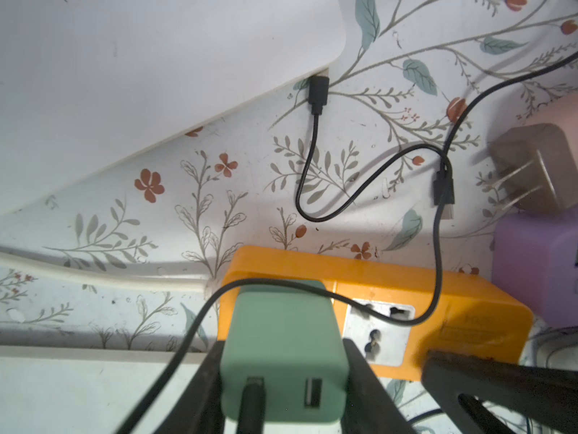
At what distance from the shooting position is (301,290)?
103mm

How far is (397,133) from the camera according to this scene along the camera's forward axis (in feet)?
0.411

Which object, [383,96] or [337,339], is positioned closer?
[337,339]

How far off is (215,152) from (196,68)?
0.120 ft

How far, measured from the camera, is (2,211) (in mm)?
122

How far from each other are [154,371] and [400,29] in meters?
0.225

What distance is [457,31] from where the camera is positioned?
0.379ft

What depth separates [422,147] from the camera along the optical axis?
12.6 centimetres

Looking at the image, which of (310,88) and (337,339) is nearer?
(337,339)

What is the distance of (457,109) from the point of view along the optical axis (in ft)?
0.403

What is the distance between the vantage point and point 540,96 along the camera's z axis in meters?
0.121

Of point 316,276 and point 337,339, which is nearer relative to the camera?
point 337,339

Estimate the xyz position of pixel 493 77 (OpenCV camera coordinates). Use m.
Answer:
(0.101, -0.065, 0.120)

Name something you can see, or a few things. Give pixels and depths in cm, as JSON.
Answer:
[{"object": "orange strip", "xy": [466, 312], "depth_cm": 11.5}, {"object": "counter", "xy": [147, 225], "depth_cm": 13.8}, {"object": "purple block", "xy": [574, 263], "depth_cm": 11.3}, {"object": "pink plug", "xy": [567, 150], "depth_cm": 10.3}]

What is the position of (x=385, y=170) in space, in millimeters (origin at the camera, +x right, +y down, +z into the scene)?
(51, -23, 129)

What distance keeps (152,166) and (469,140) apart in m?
0.168

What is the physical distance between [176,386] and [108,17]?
18.8cm

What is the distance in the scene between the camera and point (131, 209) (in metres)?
0.136
